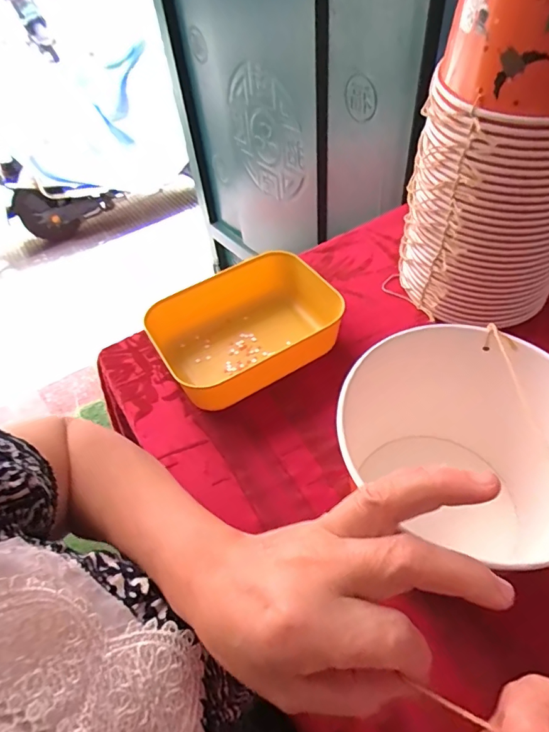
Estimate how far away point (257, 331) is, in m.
0.47
